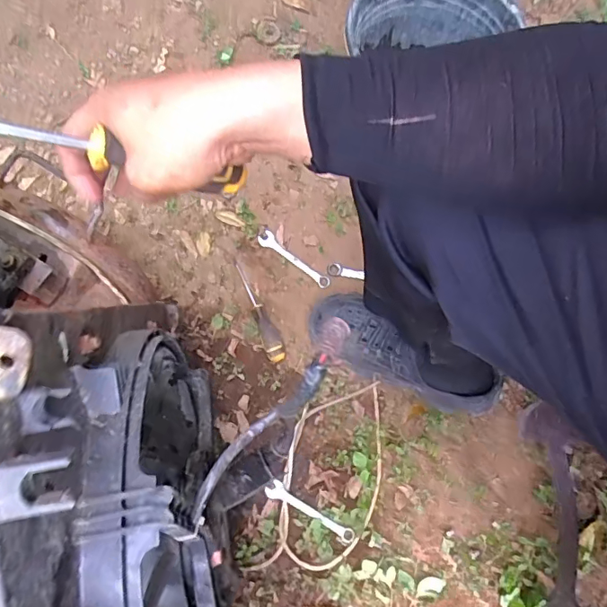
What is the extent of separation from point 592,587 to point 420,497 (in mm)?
258

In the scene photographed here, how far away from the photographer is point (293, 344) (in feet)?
2.67

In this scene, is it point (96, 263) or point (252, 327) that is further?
point (252, 327)

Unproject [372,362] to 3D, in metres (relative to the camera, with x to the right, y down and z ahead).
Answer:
(0.100, 0.086, 0.740)

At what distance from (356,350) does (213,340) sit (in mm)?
228

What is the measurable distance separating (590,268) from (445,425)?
46.5 centimetres

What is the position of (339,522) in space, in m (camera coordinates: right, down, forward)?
(0.052, 0.312, 0.723)

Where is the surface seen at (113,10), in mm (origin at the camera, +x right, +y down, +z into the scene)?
(-349, -539, 932)

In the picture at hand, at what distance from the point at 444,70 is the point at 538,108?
5.5 cm

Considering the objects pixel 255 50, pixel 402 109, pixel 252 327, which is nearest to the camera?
pixel 402 109

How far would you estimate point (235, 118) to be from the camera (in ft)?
0.93

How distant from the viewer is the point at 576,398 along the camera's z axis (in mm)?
415

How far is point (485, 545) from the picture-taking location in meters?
0.72

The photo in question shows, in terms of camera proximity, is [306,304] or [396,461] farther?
[306,304]

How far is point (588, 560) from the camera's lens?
70.8 cm

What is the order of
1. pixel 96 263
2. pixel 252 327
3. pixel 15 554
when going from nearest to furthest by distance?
pixel 15 554 < pixel 96 263 < pixel 252 327

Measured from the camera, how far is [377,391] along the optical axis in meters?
0.79

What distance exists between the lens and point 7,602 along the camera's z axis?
23.5 centimetres

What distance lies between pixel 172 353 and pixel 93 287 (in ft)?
0.39

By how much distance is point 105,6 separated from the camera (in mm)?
929

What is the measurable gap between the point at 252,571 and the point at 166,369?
0.35m

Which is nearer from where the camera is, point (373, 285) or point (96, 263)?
point (96, 263)

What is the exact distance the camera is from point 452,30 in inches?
33.02
